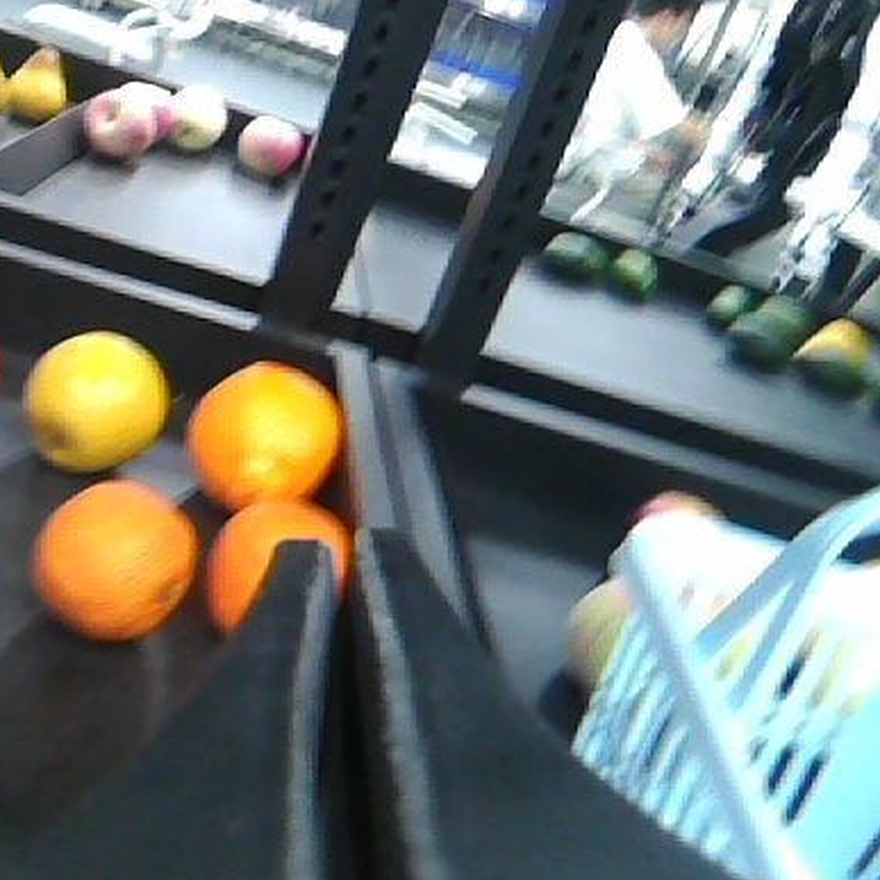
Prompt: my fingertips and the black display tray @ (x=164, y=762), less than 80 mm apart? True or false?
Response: true

